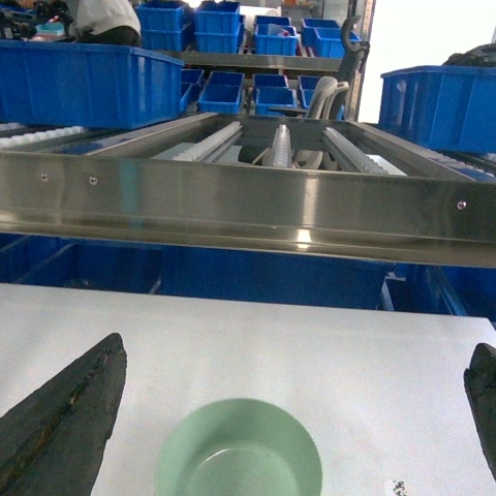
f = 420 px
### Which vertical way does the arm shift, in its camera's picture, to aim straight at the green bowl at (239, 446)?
down

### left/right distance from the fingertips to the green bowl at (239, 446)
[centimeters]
left by 2.9

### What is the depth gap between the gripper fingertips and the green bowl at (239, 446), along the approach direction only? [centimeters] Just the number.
14.8

